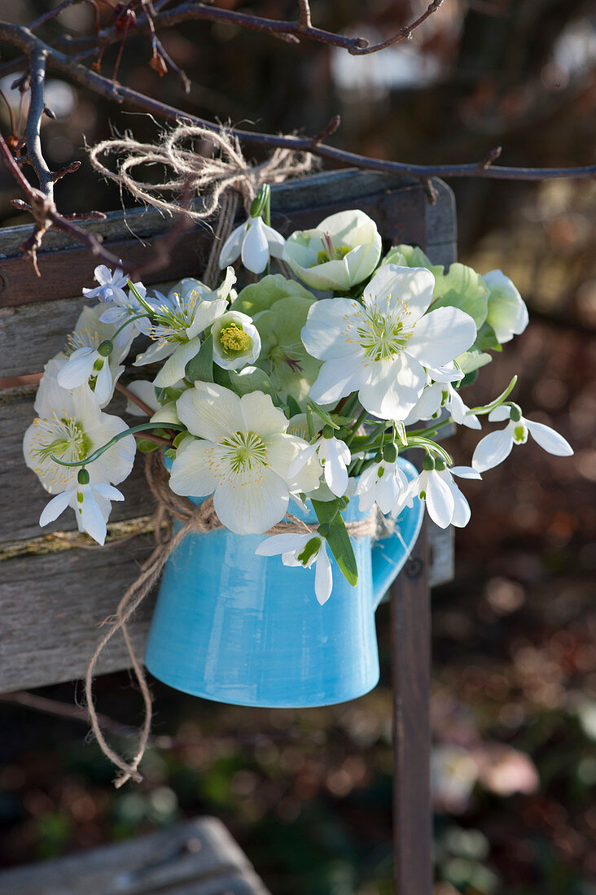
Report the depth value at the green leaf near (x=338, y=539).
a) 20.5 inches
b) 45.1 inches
a
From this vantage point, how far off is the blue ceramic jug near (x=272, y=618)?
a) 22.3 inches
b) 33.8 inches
a
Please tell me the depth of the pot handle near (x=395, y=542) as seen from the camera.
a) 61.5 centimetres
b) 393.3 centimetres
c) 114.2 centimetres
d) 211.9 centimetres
a
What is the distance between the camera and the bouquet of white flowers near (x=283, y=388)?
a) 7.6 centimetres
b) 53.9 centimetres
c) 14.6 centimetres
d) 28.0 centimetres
b
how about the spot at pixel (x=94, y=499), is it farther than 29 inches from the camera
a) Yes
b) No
b
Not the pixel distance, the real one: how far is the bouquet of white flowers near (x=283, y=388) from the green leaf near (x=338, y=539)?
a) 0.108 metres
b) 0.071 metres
b
